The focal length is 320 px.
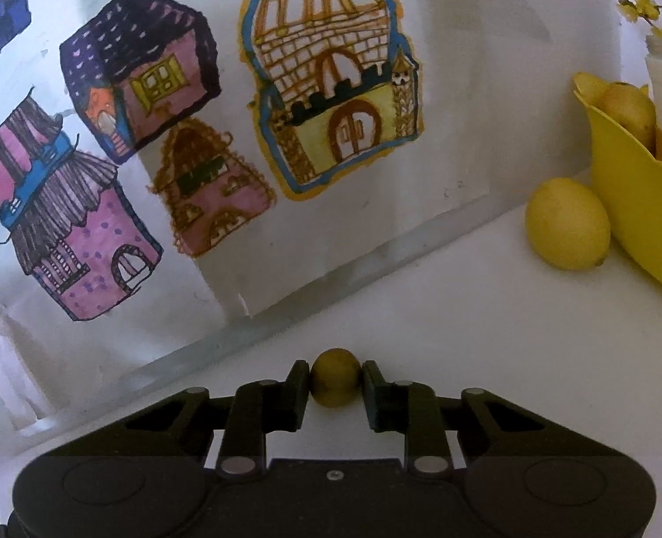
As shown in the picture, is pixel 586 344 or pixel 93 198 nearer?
pixel 93 198

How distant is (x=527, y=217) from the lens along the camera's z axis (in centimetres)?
18.3

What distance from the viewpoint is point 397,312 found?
19.0 centimetres

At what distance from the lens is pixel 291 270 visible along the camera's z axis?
0.563ft

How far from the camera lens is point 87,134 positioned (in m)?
0.10

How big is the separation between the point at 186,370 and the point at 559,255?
246mm

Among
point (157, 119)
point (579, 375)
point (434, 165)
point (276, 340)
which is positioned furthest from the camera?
point (276, 340)

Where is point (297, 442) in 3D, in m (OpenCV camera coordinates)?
(-0.017, 0.087, 0.150)

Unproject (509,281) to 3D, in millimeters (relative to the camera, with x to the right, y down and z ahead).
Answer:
(110, 6, 183)

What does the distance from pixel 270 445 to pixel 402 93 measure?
0.19 meters

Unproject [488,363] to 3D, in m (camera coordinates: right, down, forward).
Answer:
(0.082, 0.048, 0.153)

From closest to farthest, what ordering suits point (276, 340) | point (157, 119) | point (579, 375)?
point (157, 119) < point (579, 375) < point (276, 340)

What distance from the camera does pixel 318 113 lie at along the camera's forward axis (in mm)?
133

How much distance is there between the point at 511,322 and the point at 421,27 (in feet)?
0.53

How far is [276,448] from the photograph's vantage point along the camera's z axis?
0.15 metres

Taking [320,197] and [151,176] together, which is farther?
[320,197]

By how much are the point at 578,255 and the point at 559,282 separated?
0.96 inches

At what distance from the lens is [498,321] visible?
16.8cm

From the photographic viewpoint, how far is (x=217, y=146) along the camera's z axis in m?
0.12

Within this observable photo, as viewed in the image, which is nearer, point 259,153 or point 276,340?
point 259,153

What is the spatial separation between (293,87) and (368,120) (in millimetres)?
39

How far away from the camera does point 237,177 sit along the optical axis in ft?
0.44
